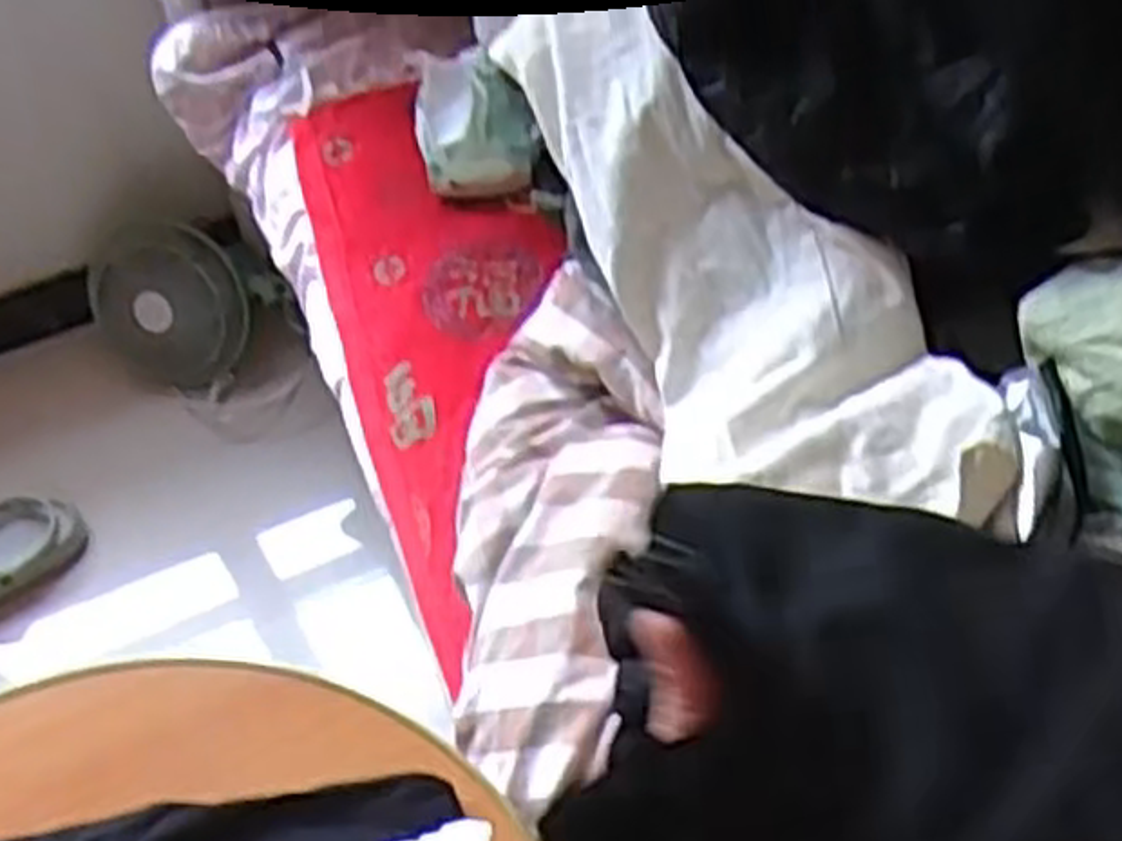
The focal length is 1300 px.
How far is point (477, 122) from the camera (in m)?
1.186
